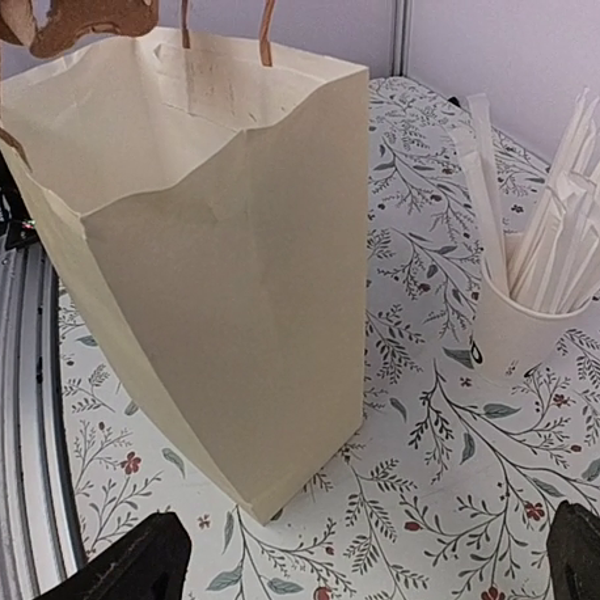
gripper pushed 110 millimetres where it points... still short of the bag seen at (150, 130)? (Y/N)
Y
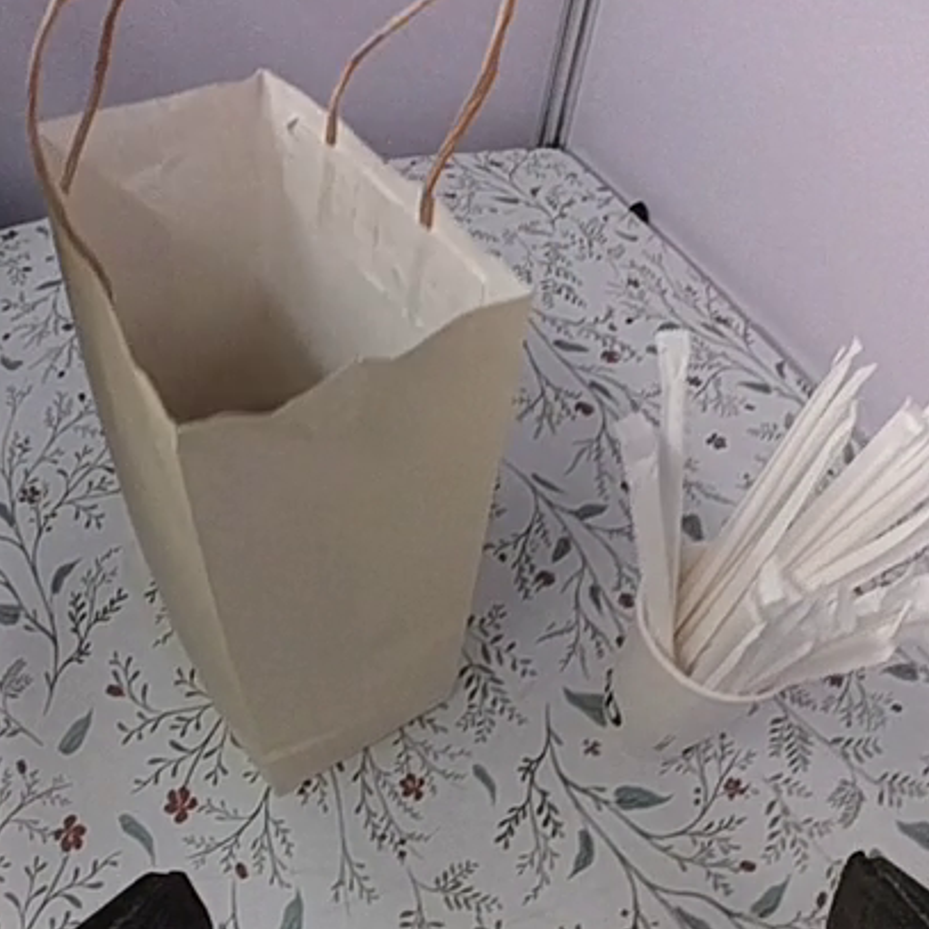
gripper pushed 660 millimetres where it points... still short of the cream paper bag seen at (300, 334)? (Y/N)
N
